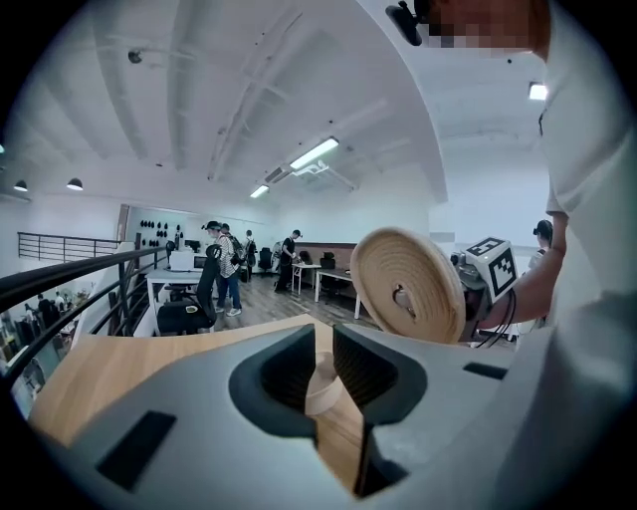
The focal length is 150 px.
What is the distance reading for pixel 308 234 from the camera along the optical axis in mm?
4678

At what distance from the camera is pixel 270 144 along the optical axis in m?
2.785

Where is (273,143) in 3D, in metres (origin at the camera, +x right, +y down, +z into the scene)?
(-1.033, -2.341, 2.748)

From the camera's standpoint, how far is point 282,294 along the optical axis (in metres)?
3.605

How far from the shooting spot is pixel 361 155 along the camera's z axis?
2.501 metres

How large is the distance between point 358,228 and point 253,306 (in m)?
2.802

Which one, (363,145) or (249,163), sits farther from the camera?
(249,163)

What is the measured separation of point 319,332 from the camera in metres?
0.720

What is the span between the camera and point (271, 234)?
5823mm

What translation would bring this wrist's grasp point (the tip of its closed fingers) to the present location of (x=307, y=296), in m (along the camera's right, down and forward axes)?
(-0.356, 1.026, 3.496)

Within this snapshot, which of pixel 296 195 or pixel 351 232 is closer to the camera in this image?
pixel 351 232

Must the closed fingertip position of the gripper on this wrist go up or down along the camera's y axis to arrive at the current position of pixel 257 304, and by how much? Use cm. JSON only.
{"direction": "down", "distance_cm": 98.0}

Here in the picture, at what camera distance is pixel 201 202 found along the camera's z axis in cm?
427.3

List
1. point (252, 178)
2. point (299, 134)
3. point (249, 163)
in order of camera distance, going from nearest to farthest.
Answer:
1. point (299, 134)
2. point (249, 163)
3. point (252, 178)

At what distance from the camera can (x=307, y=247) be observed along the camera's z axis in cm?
477.0

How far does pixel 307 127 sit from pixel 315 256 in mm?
3266

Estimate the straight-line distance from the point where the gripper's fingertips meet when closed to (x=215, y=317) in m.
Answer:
1.710

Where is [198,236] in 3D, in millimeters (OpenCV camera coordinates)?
(-4440, -579, 4555)

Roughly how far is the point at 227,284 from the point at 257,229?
3.573 meters

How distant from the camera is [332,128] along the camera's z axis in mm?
2211

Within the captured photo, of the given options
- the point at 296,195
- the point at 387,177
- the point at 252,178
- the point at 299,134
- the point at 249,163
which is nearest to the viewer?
the point at 299,134

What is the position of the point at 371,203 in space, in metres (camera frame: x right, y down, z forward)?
(1.126, -1.091, 3.175)

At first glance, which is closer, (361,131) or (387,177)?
(361,131)

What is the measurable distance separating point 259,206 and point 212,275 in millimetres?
4809

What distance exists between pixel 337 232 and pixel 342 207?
65.5 centimetres

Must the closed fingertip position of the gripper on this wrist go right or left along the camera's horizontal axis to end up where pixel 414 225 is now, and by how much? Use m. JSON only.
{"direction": "right", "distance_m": 1.739}

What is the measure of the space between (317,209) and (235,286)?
10.214 ft
